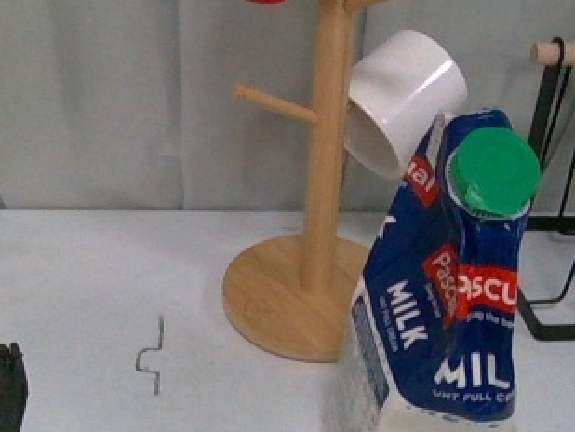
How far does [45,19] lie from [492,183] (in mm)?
337

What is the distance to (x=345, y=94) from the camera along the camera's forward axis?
421mm

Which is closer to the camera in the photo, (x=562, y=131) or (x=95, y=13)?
(x=95, y=13)

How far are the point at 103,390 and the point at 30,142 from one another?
20.4cm

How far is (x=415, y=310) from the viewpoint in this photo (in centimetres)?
31.3

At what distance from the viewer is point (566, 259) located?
56.9 cm

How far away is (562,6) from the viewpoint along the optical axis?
20.23 inches

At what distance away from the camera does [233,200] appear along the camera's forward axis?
59.1 centimetres

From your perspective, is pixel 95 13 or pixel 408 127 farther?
pixel 95 13

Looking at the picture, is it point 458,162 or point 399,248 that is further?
point 399,248

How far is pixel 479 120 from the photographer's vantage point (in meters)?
0.278

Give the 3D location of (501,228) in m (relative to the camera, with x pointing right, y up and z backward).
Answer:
(0.074, -0.004, -0.262)

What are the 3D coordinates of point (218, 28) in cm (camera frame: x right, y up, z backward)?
(-4.6, 12.3, -48.5)

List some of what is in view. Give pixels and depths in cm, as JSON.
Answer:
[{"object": "milk", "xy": [434, 352], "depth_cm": 28.3}]

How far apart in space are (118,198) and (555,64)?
33.1cm

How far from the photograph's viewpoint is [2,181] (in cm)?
56.5

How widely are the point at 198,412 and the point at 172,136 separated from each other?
209 mm

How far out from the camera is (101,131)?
21.04 inches
